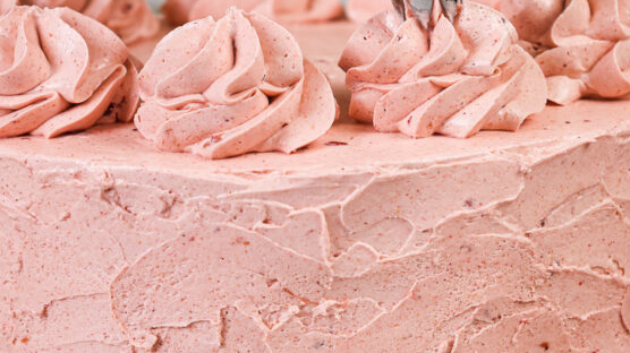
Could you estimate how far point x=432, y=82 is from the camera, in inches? Approx. 23.8 inches
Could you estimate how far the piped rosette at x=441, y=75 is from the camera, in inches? Approx. 23.9 inches
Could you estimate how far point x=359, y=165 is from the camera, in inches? Approx. 22.8 inches
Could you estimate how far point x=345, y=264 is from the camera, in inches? Approx. 22.8 inches
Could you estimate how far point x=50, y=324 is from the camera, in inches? Approx. 23.3 inches
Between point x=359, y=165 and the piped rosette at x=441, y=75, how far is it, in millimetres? Approx. 41 millimetres
